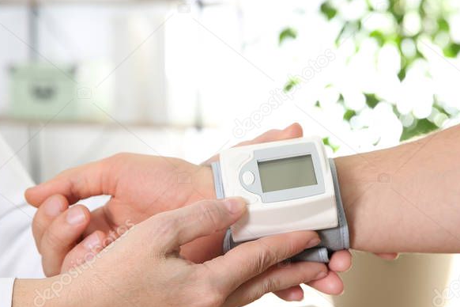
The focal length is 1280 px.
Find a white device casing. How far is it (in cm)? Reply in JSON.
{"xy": [278, 210], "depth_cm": 75.7}
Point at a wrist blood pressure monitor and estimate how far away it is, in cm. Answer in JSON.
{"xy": [284, 193], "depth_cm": 76.0}
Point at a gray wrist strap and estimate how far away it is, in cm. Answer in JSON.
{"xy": [326, 236], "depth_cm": 78.7}
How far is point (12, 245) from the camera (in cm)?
88.5
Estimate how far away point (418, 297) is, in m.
1.07
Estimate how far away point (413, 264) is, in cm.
106.0
